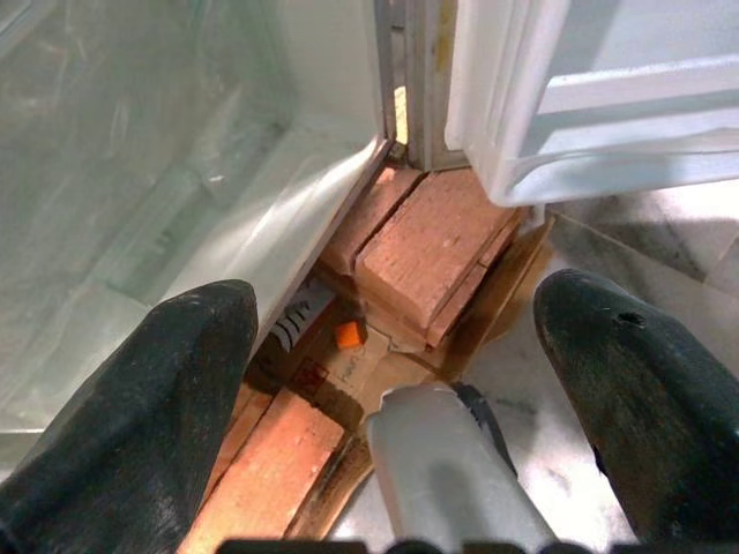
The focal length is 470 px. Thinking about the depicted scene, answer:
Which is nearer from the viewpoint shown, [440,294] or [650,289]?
[440,294]

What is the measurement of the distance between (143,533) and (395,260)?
423 mm

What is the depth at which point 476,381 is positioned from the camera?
0.629 m

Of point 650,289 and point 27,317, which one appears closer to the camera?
point 27,317

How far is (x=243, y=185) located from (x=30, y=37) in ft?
0.736

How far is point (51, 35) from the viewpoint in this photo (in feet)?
0.801

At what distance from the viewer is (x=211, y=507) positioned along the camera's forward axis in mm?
526

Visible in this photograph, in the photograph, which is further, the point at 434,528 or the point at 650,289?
the point at 650,289

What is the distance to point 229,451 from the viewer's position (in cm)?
52.9

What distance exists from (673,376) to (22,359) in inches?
15.84

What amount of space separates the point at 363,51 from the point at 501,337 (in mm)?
424

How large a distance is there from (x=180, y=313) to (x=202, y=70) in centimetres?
34.1

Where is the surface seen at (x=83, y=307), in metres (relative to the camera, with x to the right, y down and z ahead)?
(-0.224, 0.024, 0.366)

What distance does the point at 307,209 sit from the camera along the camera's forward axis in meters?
0.446

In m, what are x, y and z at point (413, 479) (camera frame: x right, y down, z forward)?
(0.022, 0.105, 0.243)

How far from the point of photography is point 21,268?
1.011 ft

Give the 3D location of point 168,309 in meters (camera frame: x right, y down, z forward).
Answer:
(-0.033, 0.005, 0.077)

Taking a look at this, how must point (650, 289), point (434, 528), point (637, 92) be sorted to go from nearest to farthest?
point (434, 528) → point (637, 92) → point (650, 289)

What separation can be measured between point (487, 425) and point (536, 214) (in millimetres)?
413

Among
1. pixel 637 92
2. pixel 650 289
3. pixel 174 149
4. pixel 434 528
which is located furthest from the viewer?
pixel 650 289

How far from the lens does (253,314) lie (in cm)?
10.0

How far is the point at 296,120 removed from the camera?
467 mm

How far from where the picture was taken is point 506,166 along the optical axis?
33.2 centimetres
